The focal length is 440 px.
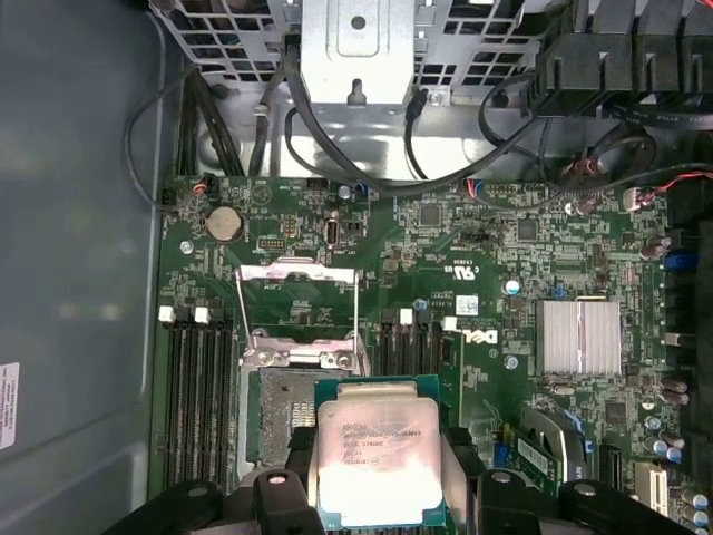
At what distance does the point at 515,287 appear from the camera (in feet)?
0.840

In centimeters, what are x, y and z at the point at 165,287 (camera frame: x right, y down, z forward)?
(-11.3, 0.9, 26.5)

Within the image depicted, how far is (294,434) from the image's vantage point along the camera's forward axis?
15.2cm

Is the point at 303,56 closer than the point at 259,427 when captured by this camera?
Yes

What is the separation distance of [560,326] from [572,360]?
20mm

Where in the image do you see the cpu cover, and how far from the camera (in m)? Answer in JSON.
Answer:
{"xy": [299, 354], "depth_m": 0.256}

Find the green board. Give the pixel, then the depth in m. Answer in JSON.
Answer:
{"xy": [501, 234], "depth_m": 0.262}

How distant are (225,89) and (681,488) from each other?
363 mm

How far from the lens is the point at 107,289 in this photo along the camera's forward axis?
0.713 feet

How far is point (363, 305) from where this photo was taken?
0.860 feet

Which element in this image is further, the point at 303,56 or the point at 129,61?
the point at 129,61

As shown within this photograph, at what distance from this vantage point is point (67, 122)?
0.596 feet

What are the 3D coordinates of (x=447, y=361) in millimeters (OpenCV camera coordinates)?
(51, 48, 239)

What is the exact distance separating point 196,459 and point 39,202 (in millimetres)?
166

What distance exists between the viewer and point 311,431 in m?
0.150

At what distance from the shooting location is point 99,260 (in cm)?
21.0

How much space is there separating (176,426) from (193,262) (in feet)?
0.318

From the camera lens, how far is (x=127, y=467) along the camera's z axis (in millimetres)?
242

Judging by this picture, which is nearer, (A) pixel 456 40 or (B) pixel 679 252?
(A) pixel 456 40
